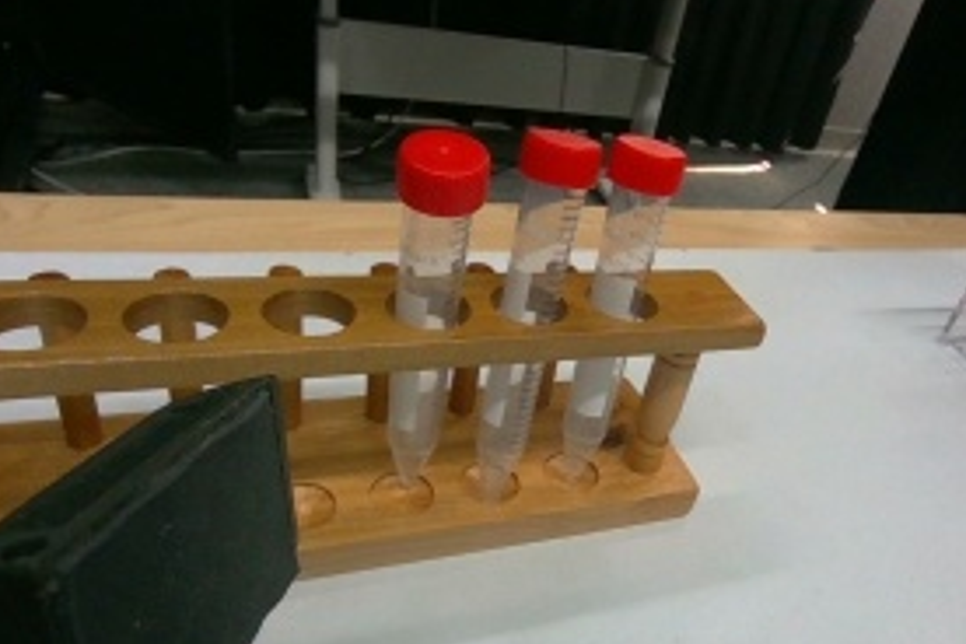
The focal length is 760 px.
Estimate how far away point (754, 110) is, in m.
2.491
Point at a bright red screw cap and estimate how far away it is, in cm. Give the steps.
Position in the image: (439, 159)
Edge pixels: (397, 173), (488, 173)
Span in the image = 488 - 397 = 91 px
Actual span: about 2.0 cm
Distance = focal length * actual span / span in the image = 760 * 2.0 / 91 = 16.7 cm
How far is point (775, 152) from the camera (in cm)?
264.6
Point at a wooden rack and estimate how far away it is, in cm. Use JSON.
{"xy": [92, 341], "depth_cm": 16.7}
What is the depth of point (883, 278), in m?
0.504
